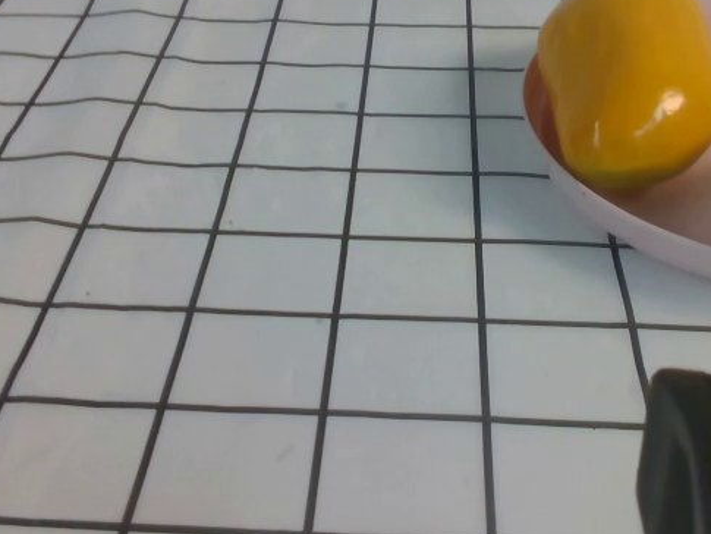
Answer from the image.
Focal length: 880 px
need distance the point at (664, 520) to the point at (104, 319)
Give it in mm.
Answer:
approx 220 millimeters
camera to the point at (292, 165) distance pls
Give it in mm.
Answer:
Maybe 342 millimeters.
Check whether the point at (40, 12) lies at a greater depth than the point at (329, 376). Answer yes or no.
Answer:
yes
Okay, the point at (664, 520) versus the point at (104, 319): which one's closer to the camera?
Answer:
The point at (664, 520) is nearer the lens.
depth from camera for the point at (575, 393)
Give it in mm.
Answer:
259 millimeters.
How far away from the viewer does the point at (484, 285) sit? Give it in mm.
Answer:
Somewhere near 291 millimeters.
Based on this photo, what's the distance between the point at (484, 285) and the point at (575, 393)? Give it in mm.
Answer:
I'd say 50 millimeters.
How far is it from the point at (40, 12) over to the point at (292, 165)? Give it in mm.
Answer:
They're about 181 millimeters apart.
